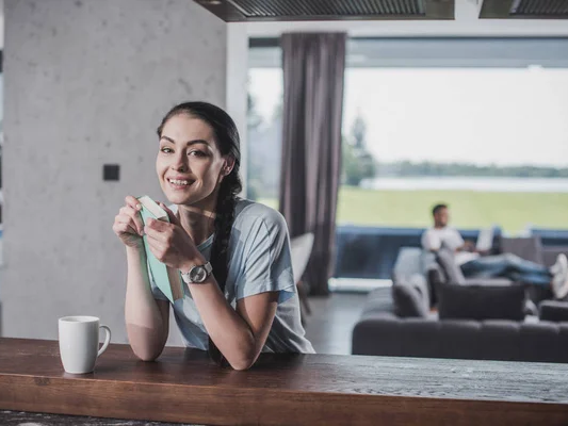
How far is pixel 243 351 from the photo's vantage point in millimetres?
1713

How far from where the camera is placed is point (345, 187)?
30.4 feet

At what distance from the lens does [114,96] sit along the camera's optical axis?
4245mm

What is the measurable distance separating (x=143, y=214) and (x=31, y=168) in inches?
111

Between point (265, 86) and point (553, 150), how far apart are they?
3429 mm

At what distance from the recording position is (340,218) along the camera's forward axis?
9276 mm

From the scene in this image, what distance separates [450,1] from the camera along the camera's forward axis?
6.27 ft

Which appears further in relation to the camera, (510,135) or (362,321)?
(510,135)

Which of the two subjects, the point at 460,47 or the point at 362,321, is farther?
the point at 460,47

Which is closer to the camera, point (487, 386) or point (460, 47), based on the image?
point (487, 386)

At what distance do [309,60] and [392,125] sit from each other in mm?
1395

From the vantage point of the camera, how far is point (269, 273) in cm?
181

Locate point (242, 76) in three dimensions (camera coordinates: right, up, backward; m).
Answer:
(-0.24, 0.78, -4.38)

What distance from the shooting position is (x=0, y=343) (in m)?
1.97

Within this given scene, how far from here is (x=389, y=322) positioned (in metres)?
4.12

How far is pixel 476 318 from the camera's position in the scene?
13.7 feet

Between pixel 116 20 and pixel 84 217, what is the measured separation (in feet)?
3.60

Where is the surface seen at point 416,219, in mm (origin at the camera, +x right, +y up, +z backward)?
(1595, -84, -9360)

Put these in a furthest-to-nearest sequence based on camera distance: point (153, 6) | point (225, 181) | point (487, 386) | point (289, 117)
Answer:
point (289, 117) → point (153, 6) → point (225, 181) → point (487, 386)

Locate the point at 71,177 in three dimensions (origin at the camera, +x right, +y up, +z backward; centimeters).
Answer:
(-118, 20, -430)

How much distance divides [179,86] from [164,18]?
1.22 feet

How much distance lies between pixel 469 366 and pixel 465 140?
7582 mm

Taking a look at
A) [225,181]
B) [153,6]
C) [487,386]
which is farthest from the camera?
[153,6]
